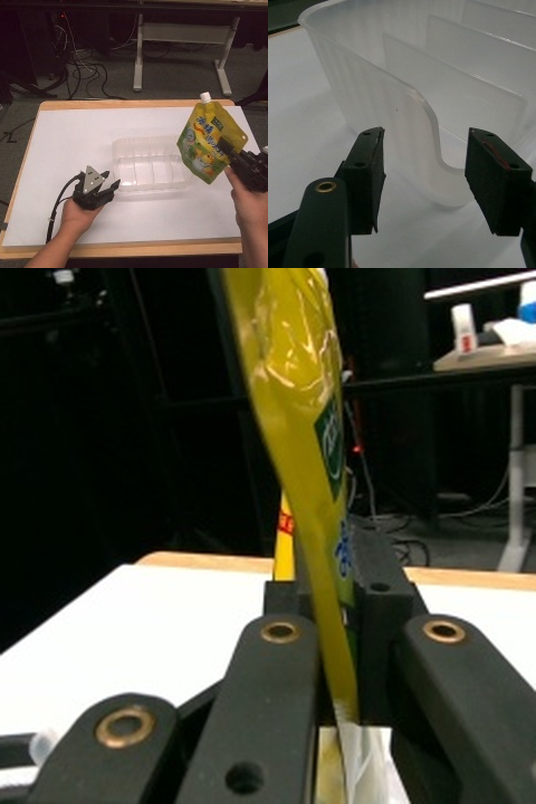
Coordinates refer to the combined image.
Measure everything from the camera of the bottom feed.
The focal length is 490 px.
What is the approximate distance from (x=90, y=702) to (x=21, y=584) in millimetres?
979

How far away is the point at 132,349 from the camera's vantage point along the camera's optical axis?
1415mm

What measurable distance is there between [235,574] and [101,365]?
44.14 inches

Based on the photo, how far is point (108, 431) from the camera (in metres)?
1.523

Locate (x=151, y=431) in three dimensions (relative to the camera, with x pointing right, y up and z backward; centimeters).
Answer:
(-36.9, 32.9, -155.7)

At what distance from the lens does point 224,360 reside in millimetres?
1451

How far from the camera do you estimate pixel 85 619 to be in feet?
2.019

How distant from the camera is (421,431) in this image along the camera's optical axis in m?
1.634

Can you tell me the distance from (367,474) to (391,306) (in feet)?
2.356

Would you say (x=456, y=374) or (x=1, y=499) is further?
(x=1, y=499)

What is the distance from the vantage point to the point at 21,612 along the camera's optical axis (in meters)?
1.325

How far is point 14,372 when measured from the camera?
1262 millimetres

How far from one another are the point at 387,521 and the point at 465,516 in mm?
325

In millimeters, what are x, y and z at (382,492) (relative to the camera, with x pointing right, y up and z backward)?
(506, 191, -2110)

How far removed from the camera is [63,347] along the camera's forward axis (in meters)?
1.361

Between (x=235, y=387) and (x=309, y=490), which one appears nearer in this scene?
(x=309, y=490)

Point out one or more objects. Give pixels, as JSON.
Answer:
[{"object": "pouch", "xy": [304, 412]}]
